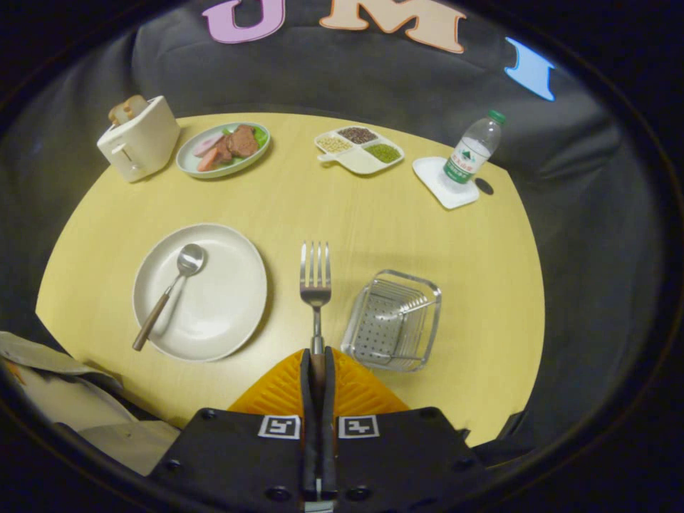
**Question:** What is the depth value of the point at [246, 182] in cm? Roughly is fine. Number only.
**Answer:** 39

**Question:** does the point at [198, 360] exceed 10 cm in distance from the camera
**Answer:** Yep

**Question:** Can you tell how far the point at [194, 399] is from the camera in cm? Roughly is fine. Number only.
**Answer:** 23

